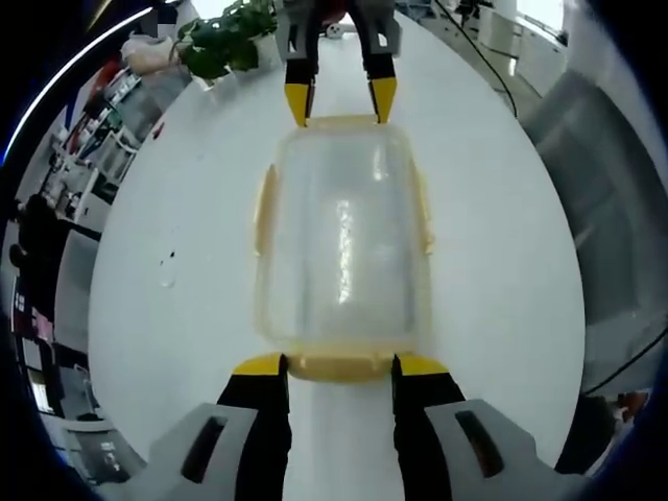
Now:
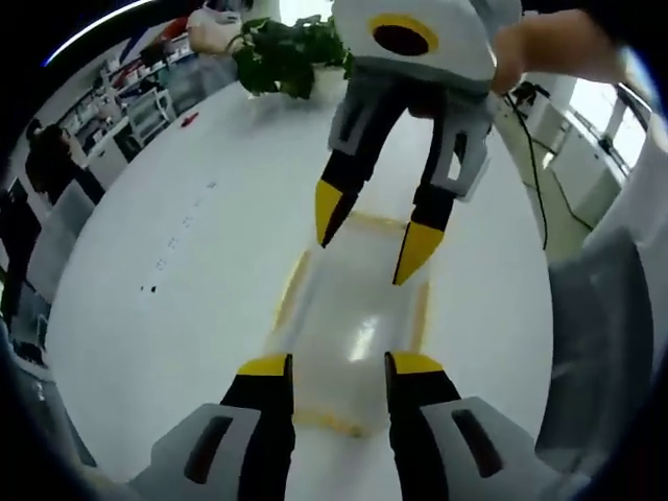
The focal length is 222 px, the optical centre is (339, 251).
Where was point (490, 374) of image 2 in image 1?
[497, 208]
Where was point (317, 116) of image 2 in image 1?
[271, 77]
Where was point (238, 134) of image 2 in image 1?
[207, 117]
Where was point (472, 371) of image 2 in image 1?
[477, 207]
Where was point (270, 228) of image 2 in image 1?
[259, 159]
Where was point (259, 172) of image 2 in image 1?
[236, 131]
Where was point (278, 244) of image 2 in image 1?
[268, 167]
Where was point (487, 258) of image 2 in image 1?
[453, 121]
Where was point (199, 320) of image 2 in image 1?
[218, 254]
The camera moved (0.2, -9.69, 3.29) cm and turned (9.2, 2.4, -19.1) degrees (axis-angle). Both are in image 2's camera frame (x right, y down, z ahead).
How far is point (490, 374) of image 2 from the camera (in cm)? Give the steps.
Same point in image 1: (497, 208)
Lens distortion: too large to triangulate
Estimated depth ≈ 18.3 cm
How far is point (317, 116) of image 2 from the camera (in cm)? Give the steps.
Same point in image 1: (271, 77)
Lens distortion: too large to triangulate
Estimated depth ≈ 47.0 cm
